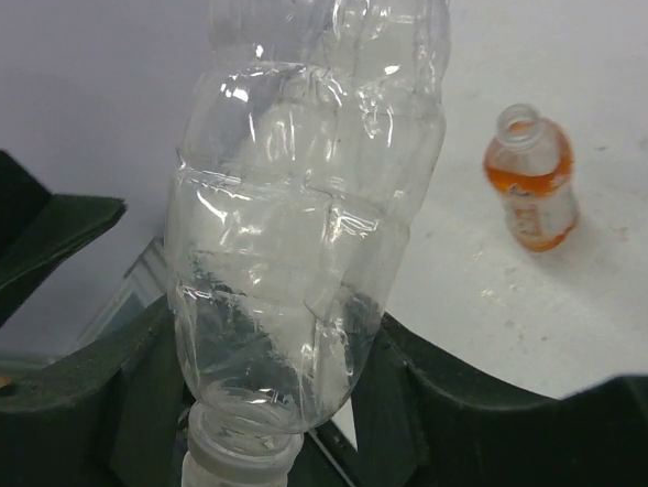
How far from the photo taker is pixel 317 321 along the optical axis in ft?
0.343

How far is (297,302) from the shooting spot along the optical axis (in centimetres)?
10.3

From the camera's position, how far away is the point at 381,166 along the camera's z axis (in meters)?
0.111

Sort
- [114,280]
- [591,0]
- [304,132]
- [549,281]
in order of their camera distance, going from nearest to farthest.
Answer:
[304,132], [549,281], [591,0], [114,280]

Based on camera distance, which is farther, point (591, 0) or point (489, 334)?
point (591, 0)

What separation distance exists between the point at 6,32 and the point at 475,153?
22.15 inches

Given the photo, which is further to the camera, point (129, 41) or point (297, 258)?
point (129, 41)

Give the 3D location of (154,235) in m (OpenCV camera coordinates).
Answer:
(-0.295, -0.014, 0.806)

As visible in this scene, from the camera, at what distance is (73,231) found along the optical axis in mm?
221

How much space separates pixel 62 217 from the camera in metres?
0.236

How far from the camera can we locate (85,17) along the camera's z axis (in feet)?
1.771

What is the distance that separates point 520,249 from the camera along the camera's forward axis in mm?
535

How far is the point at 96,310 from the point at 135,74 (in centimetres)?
42.6

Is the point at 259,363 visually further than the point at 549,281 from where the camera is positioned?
No

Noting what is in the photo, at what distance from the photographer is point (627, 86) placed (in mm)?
540

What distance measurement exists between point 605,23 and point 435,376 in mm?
639

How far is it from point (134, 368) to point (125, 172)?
0.681 m

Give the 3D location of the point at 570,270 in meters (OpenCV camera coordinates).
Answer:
(0.247, 0.027, 0.507)

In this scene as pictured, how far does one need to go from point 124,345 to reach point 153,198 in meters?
0.711

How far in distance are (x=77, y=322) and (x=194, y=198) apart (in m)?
0.818

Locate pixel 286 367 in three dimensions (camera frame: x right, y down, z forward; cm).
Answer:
(-0.8, 2.7, 10.3)

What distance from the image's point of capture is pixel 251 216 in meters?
0.104

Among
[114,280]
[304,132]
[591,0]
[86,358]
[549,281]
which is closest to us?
[86,358]
